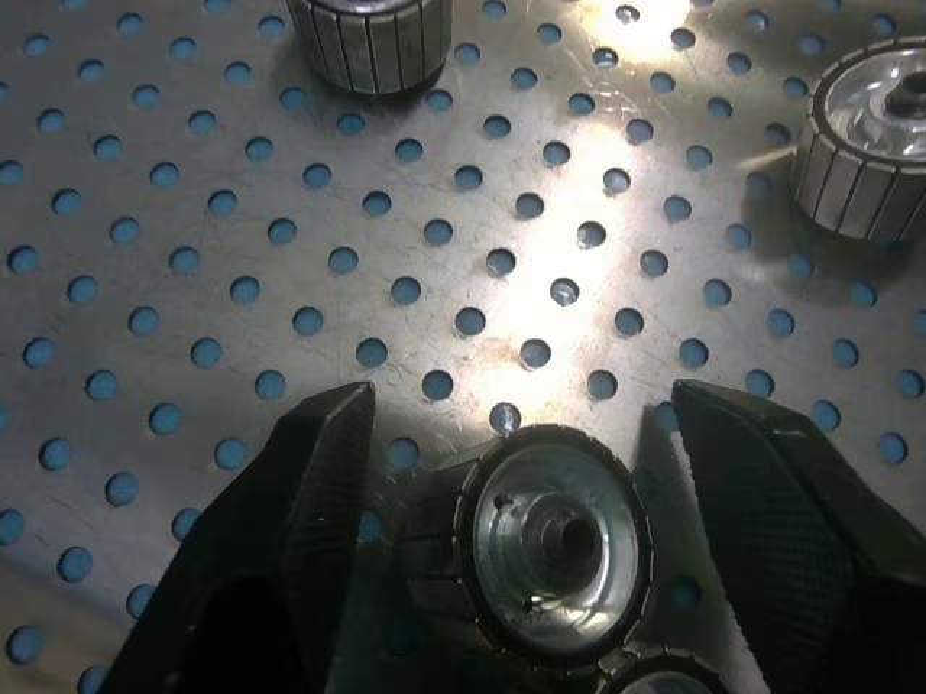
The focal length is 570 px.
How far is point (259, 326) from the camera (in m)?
0.117
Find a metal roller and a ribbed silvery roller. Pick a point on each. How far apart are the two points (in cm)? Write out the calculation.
Metal roller: pixel (528, 553), depth ≈ 8.1 cm
Ribbed silvery roller: pixel (860, 162), depth ≈ 11.2 cm
Difference across the image ≈ 9.7 cm
Depth difference = 11.2 - 8.1 = 3.1 cm
Total distance = √(difference across the image² + depth difference²) = √(9.7² + 3.1²) = 10.2 cm
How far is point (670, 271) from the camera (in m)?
0.125
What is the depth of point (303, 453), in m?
0.074
